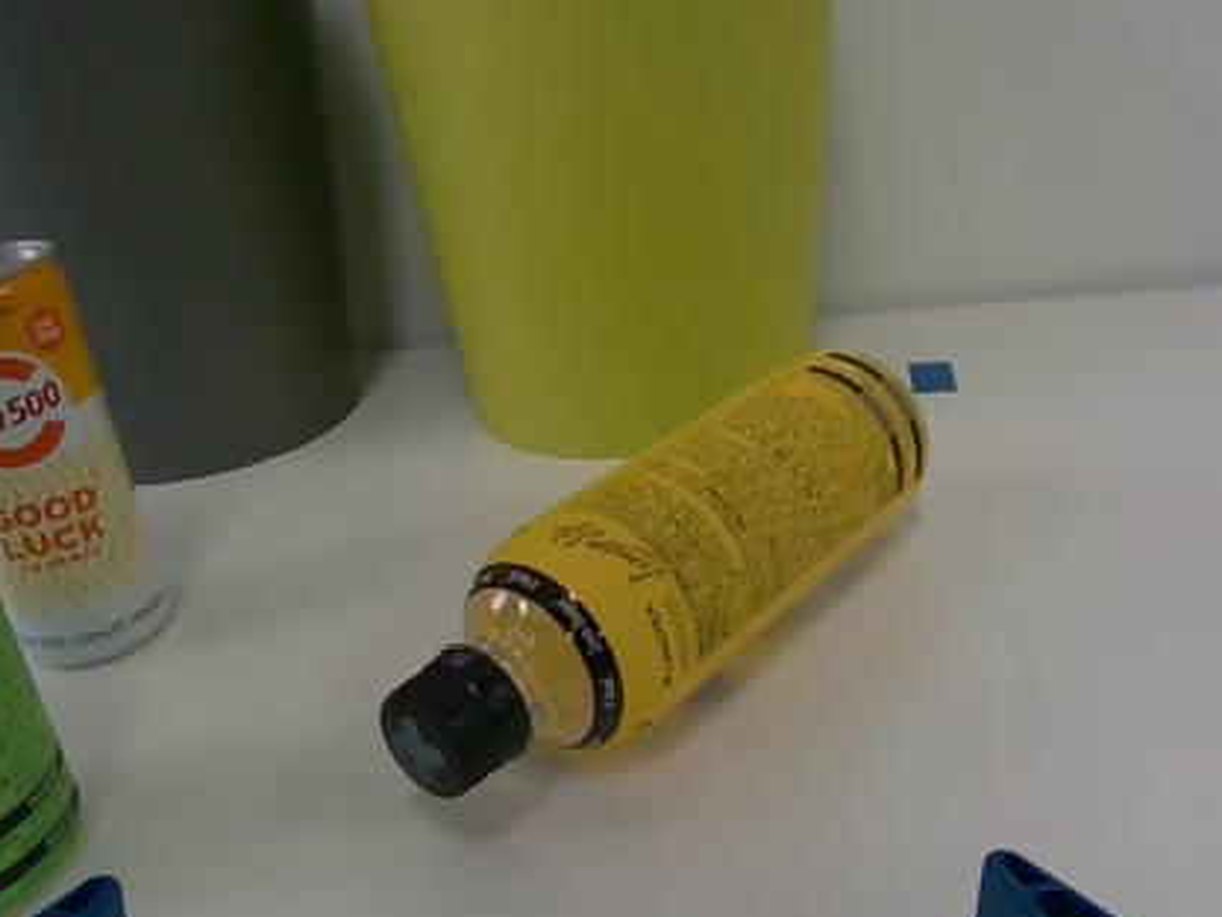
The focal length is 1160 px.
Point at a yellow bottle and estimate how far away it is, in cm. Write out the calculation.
Position in the image: (691, 551)
Edges: (591, 484), (718, 675)
Size in pixels = sqrt((718 - 591)^2 + (675 - 484)^2) = 229 px
Physical size ≈ 6.2 cm
Distance = focal length * physical size / size in pixels = 1160 * 6.2 / 229 = 31.4 cm
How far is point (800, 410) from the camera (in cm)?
34.8
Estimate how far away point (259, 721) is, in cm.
35.1
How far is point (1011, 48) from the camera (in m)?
0.538
